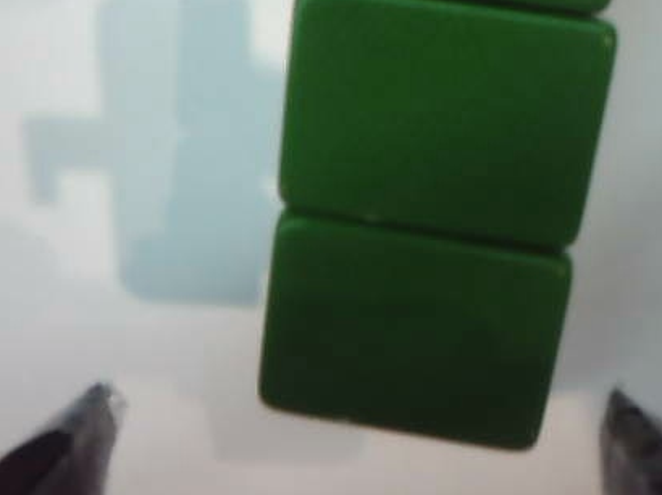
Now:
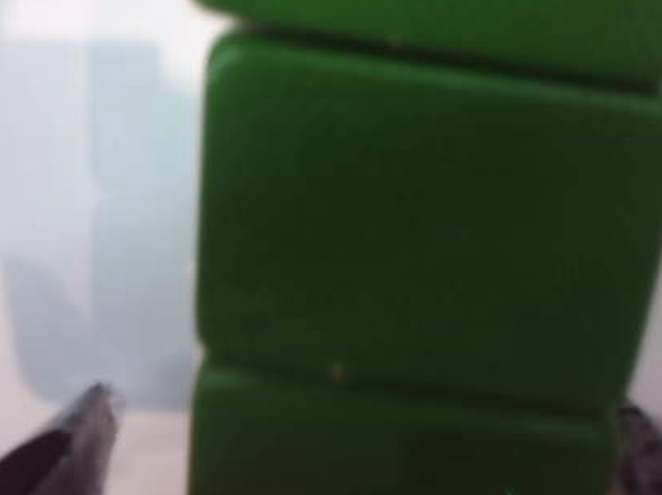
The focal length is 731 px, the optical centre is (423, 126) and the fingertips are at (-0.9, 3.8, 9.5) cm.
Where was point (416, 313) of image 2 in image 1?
[430, 173]
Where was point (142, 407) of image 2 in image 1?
[214, 304]
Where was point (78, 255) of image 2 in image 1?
[164, 183]
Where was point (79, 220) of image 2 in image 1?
[166, 155]
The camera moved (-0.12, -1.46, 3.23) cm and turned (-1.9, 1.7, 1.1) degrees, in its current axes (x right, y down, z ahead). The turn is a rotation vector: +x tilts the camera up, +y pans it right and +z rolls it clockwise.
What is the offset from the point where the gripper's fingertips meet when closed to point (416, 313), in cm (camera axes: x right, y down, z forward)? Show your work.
Same point in image 1: (430, 173)
Lens distortion: small
Without the rotation = (430, 173) rotated by (1.9, -1.7, -1.1) degrees = (409, 149)
Shift in y = 149 − 313 = -164 px
Pixels from centre = 149 − 126 = 23 px
Depth = (focal length × move down − pixels from centre × move ahead) / shift = (731 × (-1.46) − 23 × 3.23) / (-164) = (-1067.26 − 74.29) / (-164) = -1141.55 / (-164) = 7.0 cm
Right of the camera = (x − centre x) × depth / focal length = (416 − 423) × 7.0 / 731 = -0.1 cm
Down from the camera = (y − centre y) × depth / focal length = (313 − 126) × 7.0 / 731 = 1.8 cm
Offset = (right, down, depth) − fingertips = (-0.1, 1.8, 7.0) − (-0.9, 3.8, 9.5) = (0.8, -2.0, -2.5) cm
Would closing now pinch that exact spot? no
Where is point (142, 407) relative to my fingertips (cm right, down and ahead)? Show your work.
Same point in image 1: (214, 304)
Lens distortion: small
Without the rotation = (214, 304) rotated by (1.9, -1.7, -1.1) degrees = (195, 284)
Shift in y = 284 − 407 = -123 px
Pixels from centre = 284 − 126 = 158 px
Depth = (focal length × move down − pixels from centre × move ahead) / shift = (731 × (-1.46) − 158 × 3.23) / (-123) = (-1067.26 − 510.34) / (-123) = -1577.6 / (-123) = 12.8 cm
Right of the camera = (x − centre x) × depth / focal length = (142 − 423) × 12.8 / 731 = -4.9 cm
Down from the camera = (y − centre y) × depth / focal length = (407 − 126) × 12.8 / 731 = 4.9 cm
Offset = (right, down, depth) − fingertips = (-4.9, 4.9, 12.8) − (-0.9, 3.8, 9.5) = (-4.0, 1.1, 3.3) cm
Would closing now pinch that exact spot? no
